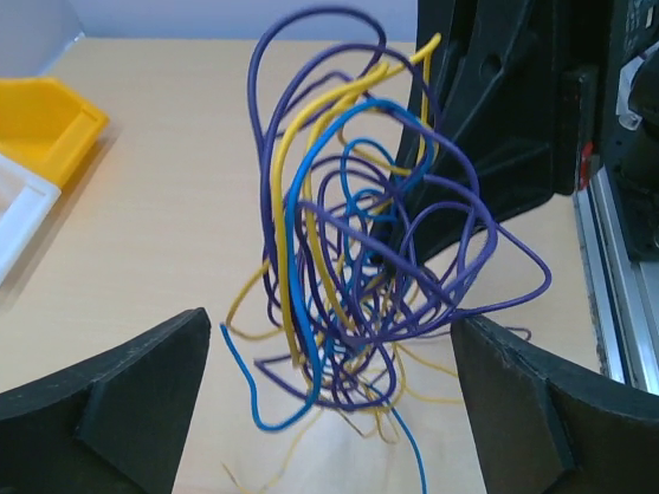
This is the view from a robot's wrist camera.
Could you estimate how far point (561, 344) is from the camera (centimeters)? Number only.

35

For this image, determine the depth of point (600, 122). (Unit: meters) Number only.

0.18

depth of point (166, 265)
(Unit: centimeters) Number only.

45

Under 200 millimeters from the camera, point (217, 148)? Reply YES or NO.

NO

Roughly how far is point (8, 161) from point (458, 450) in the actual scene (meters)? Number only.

0.48

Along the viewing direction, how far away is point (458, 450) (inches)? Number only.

12

